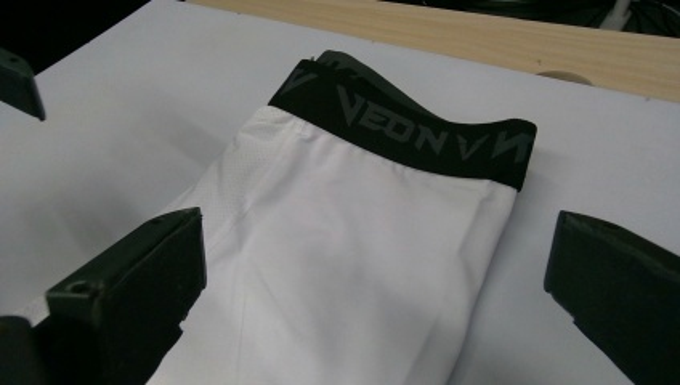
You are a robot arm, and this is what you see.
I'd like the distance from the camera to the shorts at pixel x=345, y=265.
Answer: Depth: 18 cm.
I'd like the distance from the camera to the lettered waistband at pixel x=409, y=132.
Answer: Depth: 19 cm.
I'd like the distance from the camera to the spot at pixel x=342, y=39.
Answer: Depth: 32 cm.
